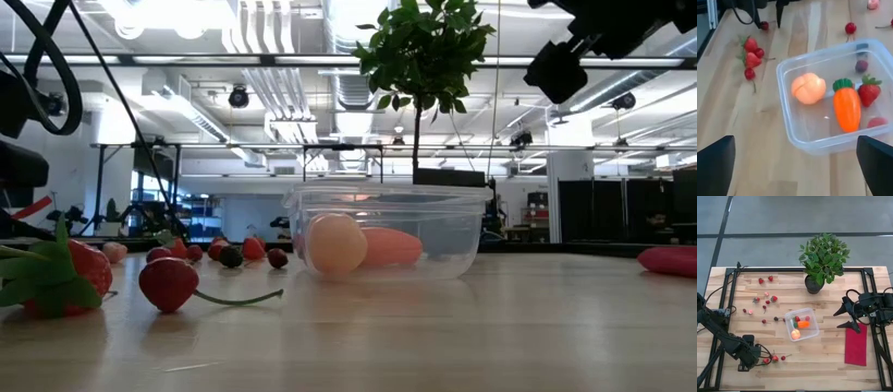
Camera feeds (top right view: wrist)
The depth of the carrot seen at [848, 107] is 31 centimeters.
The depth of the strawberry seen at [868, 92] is 32 centimeters.
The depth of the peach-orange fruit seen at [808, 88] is 34 centimeters.
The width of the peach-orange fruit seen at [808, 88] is 5 centimeters.
